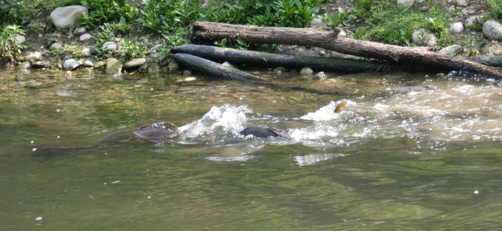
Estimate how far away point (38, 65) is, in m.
18.734
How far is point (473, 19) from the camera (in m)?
15.789
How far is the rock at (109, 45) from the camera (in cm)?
1873.4
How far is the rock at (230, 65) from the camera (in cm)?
1693.7
